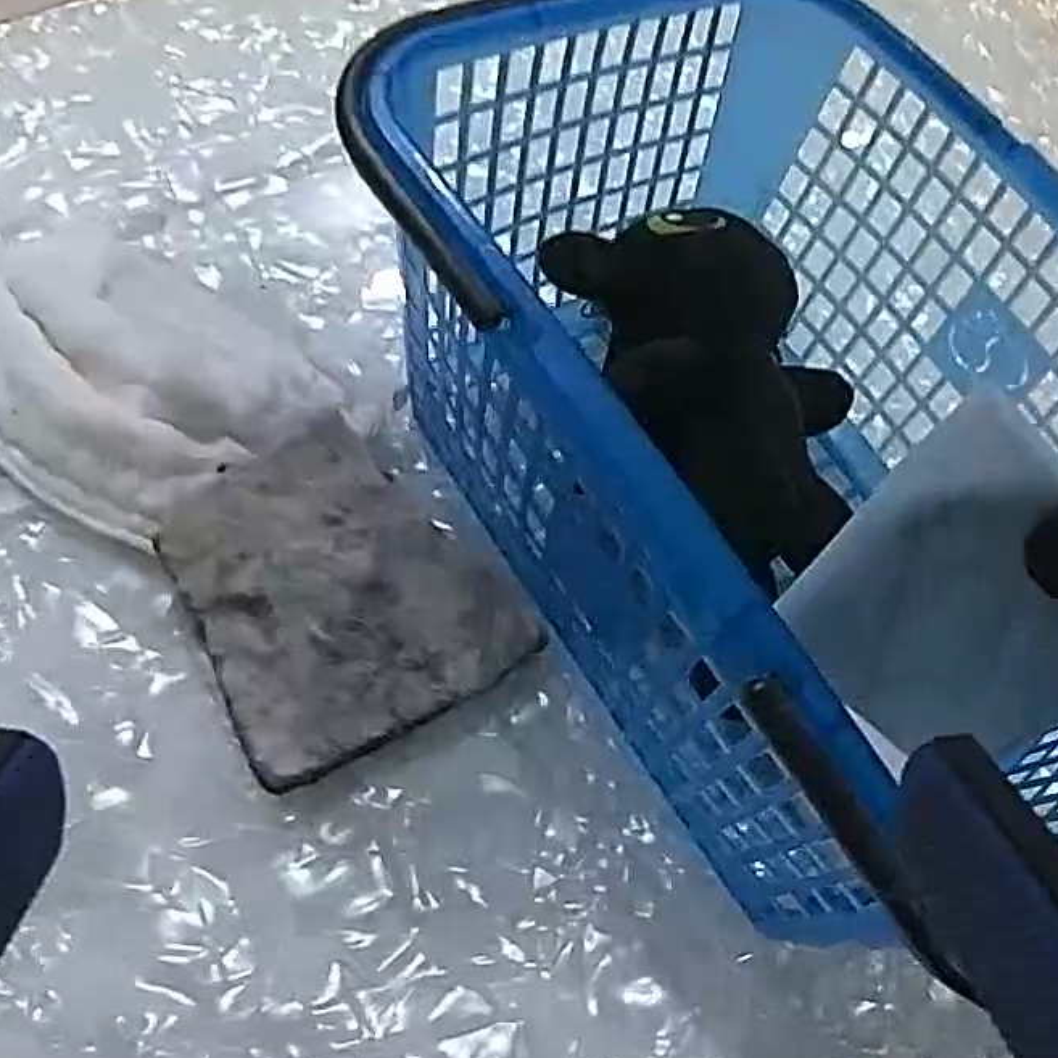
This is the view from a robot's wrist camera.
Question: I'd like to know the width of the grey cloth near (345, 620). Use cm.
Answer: 7.8 cm.

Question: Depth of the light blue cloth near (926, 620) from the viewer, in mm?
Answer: 202 mm.

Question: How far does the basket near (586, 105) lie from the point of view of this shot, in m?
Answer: 0.281 m.

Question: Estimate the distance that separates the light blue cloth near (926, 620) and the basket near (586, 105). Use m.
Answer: 0.175 m.

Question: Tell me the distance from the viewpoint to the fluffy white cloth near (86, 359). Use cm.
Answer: 30.0 cm.

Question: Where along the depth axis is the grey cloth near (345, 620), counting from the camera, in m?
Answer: 0.277 m.

